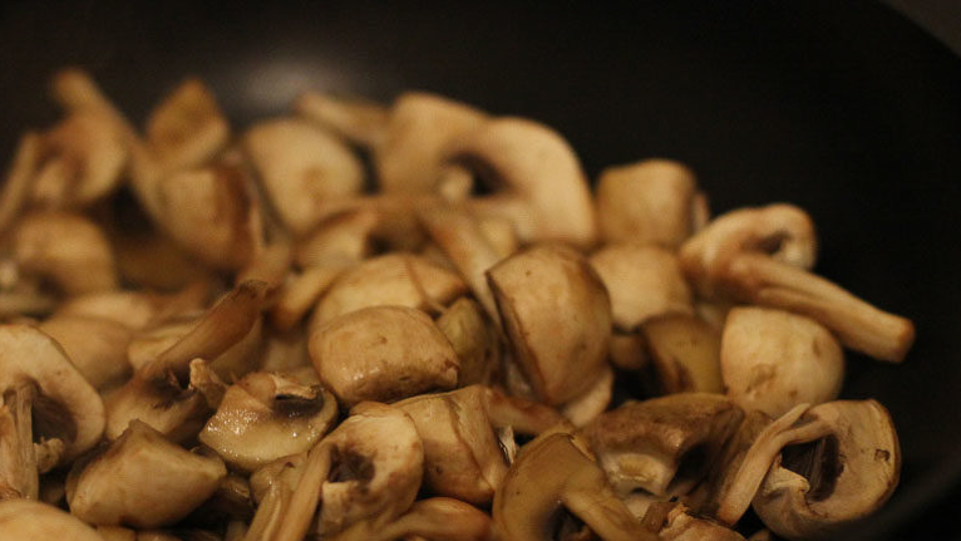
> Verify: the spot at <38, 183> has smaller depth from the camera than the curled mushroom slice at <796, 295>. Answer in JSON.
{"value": false}
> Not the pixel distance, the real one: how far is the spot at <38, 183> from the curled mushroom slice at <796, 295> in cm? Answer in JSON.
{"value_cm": 17.5}
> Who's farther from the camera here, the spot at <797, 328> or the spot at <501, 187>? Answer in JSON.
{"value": "spot at <501, 187>"}
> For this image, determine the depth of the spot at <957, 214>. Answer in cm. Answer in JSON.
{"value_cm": 32.6}
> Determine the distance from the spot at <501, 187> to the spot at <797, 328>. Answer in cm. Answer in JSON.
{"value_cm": 8.5}
